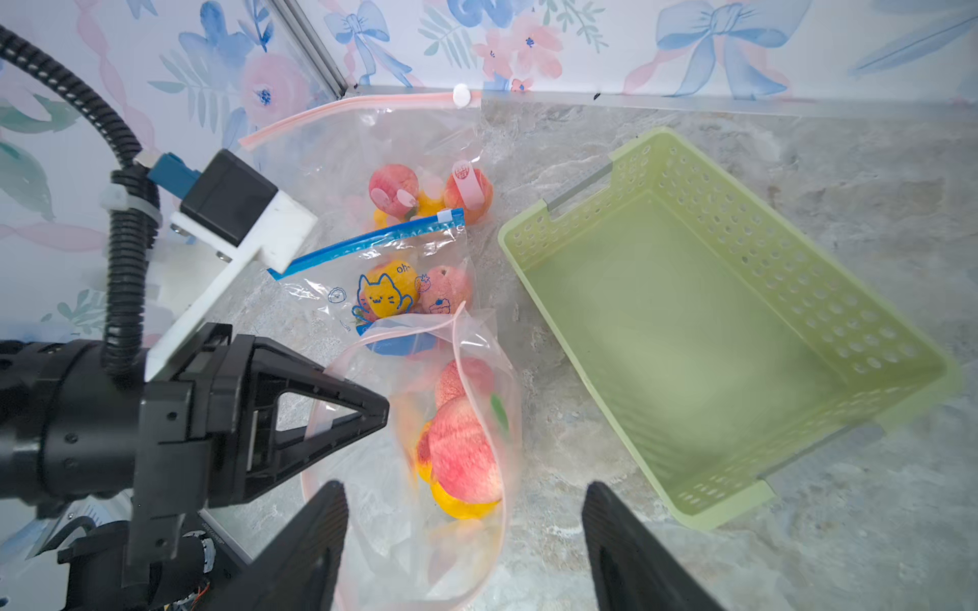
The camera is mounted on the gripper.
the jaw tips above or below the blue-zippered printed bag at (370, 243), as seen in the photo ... below
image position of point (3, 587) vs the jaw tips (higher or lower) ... lower
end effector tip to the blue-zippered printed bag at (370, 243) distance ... 29.9 cm
